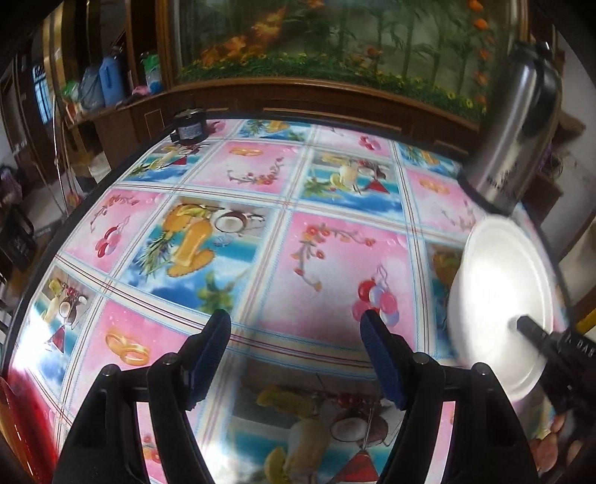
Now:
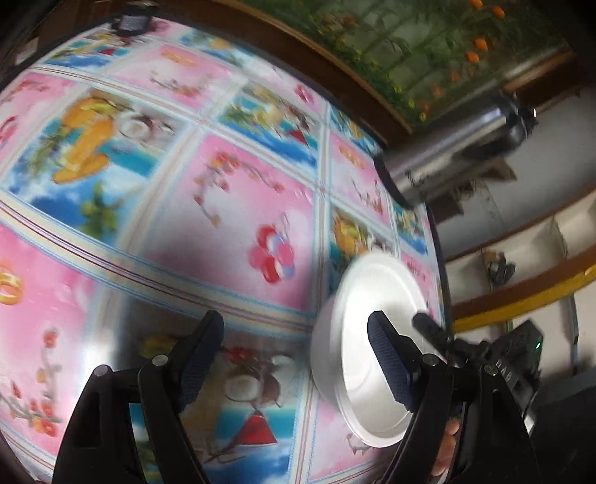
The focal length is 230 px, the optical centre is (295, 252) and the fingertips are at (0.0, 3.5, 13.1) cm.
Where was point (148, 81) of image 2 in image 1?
[226, 180]
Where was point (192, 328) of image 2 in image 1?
[304, 379]
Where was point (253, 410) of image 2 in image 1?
[359, 450]
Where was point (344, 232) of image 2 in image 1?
[444, 266]
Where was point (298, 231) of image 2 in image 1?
[397, 278]
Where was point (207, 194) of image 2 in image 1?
[306, 266]
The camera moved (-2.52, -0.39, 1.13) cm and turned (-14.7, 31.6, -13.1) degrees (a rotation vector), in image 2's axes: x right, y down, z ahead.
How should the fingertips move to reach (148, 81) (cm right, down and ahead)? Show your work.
Match in image 1: (226, 180)
Lens distortion: too large to triangulate
Depth by eye ≈ 14.4 cm
Right of the camera ≈ -14.6 cm
Down from the camera ≈ -17.0 cm
From the fingertips = (right, down, depth) - fingertips = (-14.6, -17.0, 14.4) - (0.0, 3.5, 13.1) = (-14.6, -20.5, 1.3) cm
Between the fingers? no
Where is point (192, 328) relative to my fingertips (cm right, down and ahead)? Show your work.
Match in image 1: (304, 379)
Lens distortion: too large to triangulate
Depth by eye ≈ 11.7 cm
Right of the camera ≈ -5.9 cm
Down from the camera ≈ 4.3 cm
From the fingertips = (right, down, depth) - fingertips = (-5.9, 4.3, 11.7) - (0.0, 3.5, 13.1) = (-5.9, 0.8, -1.4) cm
Between the fingers? no
